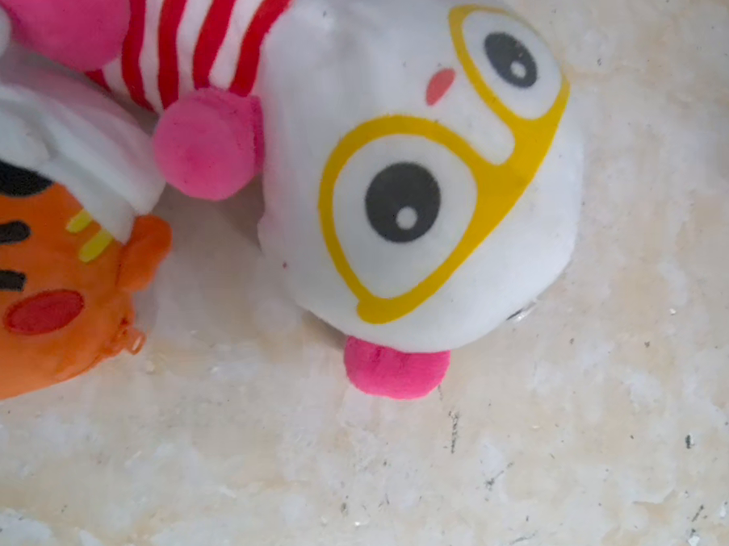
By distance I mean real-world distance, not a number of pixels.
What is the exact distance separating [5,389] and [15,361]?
0.011m

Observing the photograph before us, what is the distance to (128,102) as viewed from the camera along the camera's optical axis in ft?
0.666

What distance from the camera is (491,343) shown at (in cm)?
23.8

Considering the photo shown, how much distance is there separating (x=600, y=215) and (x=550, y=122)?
4.48 inches

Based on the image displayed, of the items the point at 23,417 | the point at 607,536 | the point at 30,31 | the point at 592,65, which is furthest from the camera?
the point at 592,65

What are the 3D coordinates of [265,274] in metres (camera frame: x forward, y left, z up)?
(0.219, 0.038, -0.002)

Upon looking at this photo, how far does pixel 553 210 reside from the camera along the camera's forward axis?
16.5 cm

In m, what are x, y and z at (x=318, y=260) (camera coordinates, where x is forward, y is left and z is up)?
(0.164, 0.013, 0.003)

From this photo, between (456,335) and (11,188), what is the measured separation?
0.128 m

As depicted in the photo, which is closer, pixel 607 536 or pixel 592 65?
pixel 607 536

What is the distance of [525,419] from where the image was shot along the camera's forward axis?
0.236 meters

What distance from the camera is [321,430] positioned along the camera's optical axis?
0.701 feet

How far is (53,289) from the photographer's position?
0.158 meters

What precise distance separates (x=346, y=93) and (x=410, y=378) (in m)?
0.090

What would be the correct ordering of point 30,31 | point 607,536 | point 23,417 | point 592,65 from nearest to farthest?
1. point 30,31
2. point 23,417
3. point 607,536
4. point 592,65

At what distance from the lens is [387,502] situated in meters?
0.215

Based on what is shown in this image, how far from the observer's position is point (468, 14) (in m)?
0.173

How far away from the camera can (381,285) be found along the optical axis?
6.32 inches

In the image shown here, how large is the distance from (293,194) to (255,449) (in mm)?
97

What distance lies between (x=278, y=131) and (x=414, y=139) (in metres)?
0.040

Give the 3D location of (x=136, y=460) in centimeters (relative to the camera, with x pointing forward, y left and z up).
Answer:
(19.7, 8.1, -6.3)

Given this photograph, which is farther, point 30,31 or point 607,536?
point 607,536
